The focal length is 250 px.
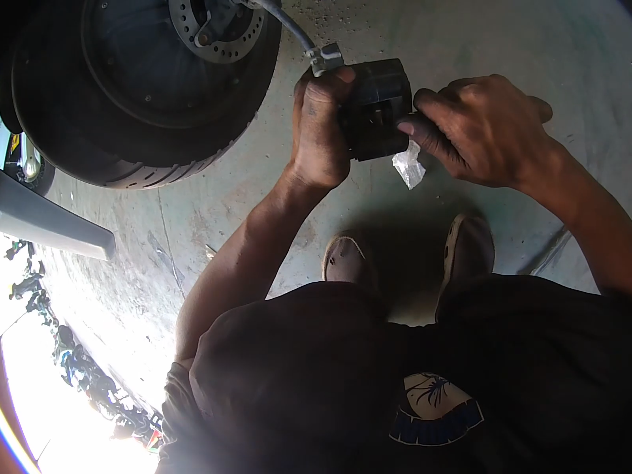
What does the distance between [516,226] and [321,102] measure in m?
0.47

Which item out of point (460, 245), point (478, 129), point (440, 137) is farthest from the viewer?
point (460, 245)

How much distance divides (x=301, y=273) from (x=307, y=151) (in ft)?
1.35

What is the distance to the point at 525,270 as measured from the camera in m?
0.37

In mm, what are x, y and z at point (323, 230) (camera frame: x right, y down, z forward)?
(16, -14, 496)

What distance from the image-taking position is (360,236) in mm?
449

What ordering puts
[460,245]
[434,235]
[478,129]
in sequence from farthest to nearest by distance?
[434,235]
[460,245]
[478,129]

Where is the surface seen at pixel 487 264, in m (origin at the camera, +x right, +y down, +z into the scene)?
(0.314, 0.050, 0.368)

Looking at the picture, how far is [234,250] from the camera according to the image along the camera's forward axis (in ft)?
0.69

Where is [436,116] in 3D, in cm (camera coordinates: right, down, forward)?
(8.1, -8.4, 13.7)

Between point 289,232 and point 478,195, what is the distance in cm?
36.4

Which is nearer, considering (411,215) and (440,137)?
(440,137)

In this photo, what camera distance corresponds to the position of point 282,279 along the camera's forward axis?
0.56 m

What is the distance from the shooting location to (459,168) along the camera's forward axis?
151mm

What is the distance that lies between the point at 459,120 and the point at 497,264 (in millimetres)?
415

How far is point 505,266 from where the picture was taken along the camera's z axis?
391 mm

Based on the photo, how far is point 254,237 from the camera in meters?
0.20

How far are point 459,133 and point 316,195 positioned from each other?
0.12 m

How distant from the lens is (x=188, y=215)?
58.6cm

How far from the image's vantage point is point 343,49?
35.5 cm

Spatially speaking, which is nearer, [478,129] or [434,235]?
[478,129]

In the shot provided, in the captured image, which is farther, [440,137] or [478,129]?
[440,137]

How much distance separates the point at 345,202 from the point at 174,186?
44.9cm
